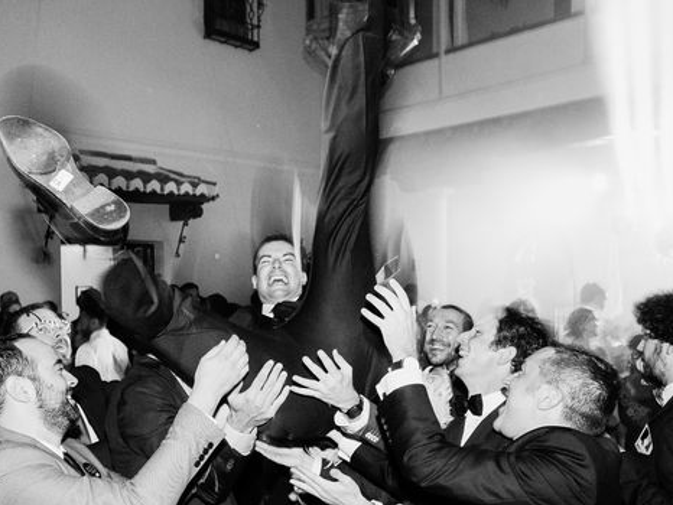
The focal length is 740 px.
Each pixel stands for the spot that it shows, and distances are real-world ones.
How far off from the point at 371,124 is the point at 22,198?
19.9 feet

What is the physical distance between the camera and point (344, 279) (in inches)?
87.0

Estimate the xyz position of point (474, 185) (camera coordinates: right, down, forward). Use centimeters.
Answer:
(206, -101, 1110)

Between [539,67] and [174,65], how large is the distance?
175 inches

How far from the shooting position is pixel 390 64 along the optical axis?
8.09 ft

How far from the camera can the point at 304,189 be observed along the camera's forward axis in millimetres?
10548

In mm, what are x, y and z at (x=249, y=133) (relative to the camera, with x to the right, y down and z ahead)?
(-1164, -1586, 9830)

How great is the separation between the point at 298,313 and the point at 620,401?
215 centimetres

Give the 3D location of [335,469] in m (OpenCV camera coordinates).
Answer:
(0.00, 0.62, 2.12)

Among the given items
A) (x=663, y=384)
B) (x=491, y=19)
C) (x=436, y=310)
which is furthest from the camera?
(x=491, y=19)

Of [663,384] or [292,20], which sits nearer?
[663,384]

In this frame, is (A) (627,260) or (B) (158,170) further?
(A) (627,260)

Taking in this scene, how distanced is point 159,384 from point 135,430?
15cm

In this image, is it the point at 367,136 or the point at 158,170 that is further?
the point at 158,170

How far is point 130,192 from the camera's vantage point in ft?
24.6

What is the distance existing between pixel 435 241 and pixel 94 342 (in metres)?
7.70

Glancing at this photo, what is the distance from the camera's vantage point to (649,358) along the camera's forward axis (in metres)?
2.49

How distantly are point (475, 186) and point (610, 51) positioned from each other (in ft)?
11.3

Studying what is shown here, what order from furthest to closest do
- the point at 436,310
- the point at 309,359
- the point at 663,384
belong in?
the point at 436,310
the point at 663,384
the point at 309,359

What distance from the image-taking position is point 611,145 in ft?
28.8

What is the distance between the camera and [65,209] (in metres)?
1.97

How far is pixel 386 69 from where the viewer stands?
2.38 meters

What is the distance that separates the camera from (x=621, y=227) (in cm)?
1006
